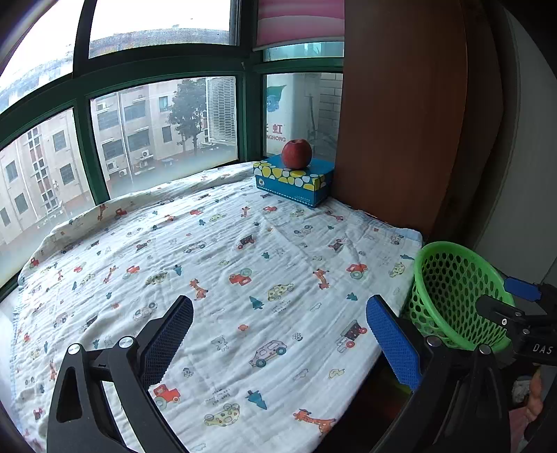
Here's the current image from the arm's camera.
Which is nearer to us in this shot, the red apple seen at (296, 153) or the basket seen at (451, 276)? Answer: The basket.
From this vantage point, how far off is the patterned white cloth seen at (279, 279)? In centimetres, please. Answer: 37.4 centimetres.
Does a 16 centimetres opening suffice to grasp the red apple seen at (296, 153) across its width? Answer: Yes.
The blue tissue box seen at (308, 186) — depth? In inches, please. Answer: 21.0 inches.
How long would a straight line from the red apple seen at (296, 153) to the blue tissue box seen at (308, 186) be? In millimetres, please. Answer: 97 millimetres.
